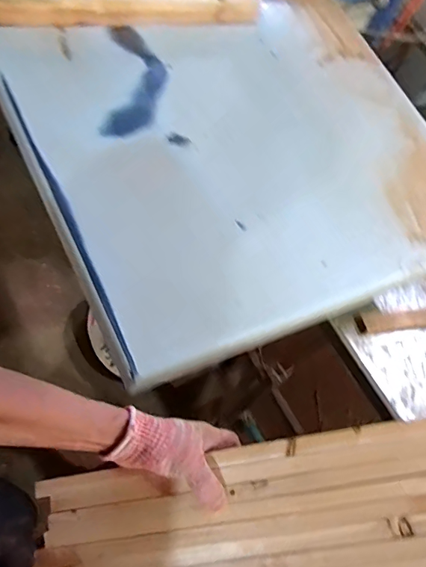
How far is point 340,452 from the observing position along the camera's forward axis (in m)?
0.459

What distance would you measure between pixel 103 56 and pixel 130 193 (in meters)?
0.316

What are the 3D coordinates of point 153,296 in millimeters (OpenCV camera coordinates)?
(-92, 24, 705)

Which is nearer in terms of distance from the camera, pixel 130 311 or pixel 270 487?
pixel 270 487

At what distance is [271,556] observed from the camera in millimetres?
434

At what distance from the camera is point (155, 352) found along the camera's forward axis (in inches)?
25.92

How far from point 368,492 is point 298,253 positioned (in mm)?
479

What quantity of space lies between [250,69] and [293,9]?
0.828ft

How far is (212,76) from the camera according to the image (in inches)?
40.51

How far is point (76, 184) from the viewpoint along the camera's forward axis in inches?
30.00

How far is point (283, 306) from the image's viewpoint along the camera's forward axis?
0.749 metres

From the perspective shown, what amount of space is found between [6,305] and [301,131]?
1.034 m

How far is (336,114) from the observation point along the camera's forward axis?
3.481 feet

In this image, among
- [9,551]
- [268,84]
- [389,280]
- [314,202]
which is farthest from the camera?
[268,84]

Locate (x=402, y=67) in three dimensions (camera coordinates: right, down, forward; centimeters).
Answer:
(102.8, -114.9, 253.4)

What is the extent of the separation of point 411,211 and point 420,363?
14.59 inches

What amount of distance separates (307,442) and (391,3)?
135.9cm

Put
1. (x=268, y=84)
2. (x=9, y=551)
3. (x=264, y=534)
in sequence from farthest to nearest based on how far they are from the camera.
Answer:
(x=268, y=84), (x=9, y=551), (x=264, y=534)

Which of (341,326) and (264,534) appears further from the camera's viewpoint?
(341,326)

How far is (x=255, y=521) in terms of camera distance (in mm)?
450

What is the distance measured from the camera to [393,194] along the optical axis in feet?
3.225

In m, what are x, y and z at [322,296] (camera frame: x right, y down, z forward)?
(0.195, 0.025, 0.784)

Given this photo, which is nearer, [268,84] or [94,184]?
[94,184]
